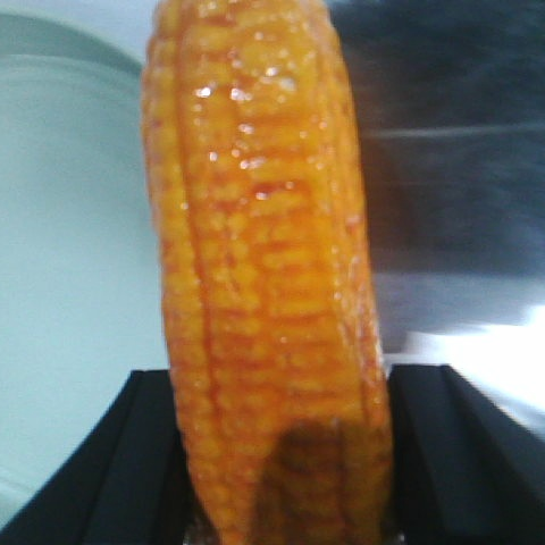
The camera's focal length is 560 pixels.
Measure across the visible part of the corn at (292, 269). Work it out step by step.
Actual size ≈ 3.4 cm
Edge pixels: (163, 284), (368, 261)
Apparent size = √((368 − 163)² + (284 − 261)²) = 206 px
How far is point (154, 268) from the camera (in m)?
0.209
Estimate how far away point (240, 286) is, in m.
0.085
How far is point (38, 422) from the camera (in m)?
0.228
